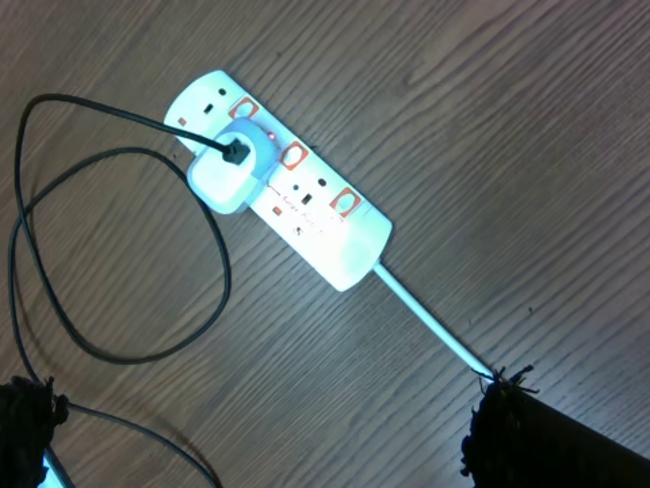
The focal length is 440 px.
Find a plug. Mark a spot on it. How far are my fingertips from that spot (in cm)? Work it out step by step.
Where the fingertips would meet: pixel (267, 403), depth ~ 9.5 cm
Plug: pixel (228, 176), depth ~ 31.9 cm
Ahead = object depth - fingertip depth = 31.9 - 9.5 = 22.4 cm
Right of the fingertips ~ -2.9 cm
Down from the fingertips ~ -8.2 cm
Total distance = sqrt(ahead**2 + right**2 + down**2) = sqrt(22.4**2 + (-2.9)**2 + (-8.2)**2) = 24.0 cm
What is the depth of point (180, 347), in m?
0.40
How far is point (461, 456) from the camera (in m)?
0.35
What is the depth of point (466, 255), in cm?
33.6
